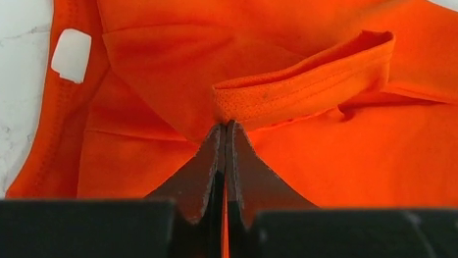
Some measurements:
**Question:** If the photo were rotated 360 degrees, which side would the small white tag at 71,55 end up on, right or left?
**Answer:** left

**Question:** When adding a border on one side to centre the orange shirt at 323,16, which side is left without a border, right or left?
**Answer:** left

